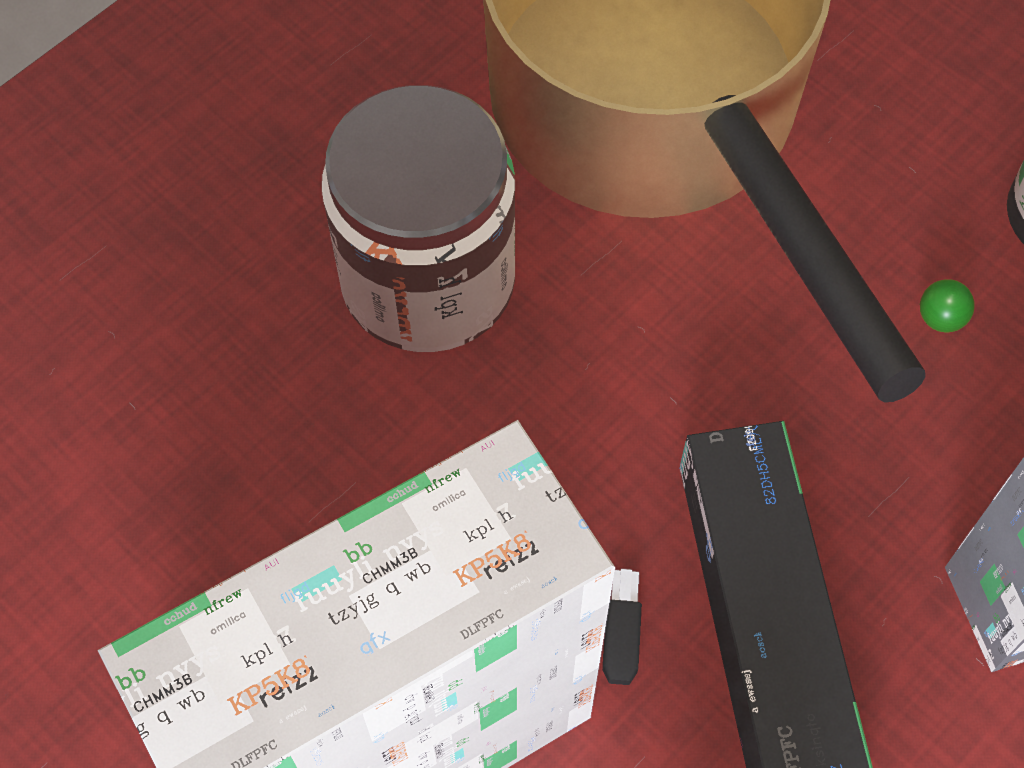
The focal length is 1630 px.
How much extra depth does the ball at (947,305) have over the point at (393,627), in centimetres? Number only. 25.6
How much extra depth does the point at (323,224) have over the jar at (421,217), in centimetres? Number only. 12.9
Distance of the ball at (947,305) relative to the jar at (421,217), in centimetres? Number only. 26.5
